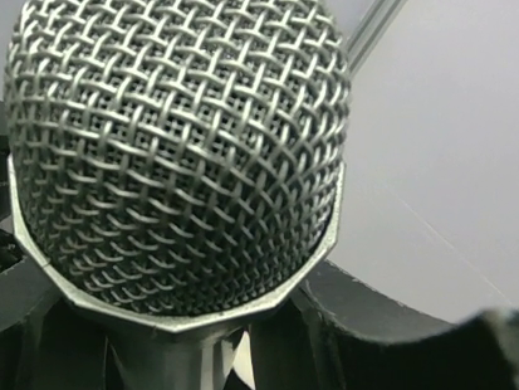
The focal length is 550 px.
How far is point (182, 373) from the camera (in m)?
0.10
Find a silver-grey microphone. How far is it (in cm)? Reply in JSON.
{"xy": [176, 72], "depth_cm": 6.7}
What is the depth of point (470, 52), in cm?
72.7
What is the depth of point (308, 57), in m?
0.07
